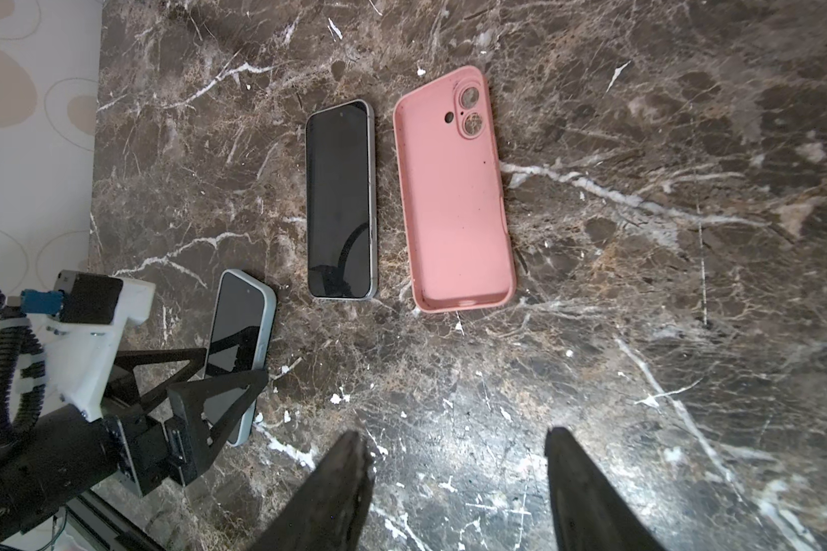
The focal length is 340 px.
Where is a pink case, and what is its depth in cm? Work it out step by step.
Location: (461, 253)
Edges: (438, 79), (467, 308)
Span in pixels = √((467 - 438)² + (308 - 79)²) = 231 px
Real span ≈ 15.3 cm
Distance from the camera = focal length · real span / span in pixels = 340 · 15.3 / 231 = 22.5 cm
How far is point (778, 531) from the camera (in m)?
0.159
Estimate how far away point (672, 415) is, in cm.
17.8
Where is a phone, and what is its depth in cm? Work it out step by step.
Location: (340, 129)
Edges: (339, 105), (342, 298)
Span in pixels = √((342 - 339)² + (298 - 105)²) = 193 px
Real span ≈ 14.6 cm
Distance from the camera = focal length · real span / span in pixels = 340 · 14.6 / 193 = 25.7 cm
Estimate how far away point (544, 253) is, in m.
0.210
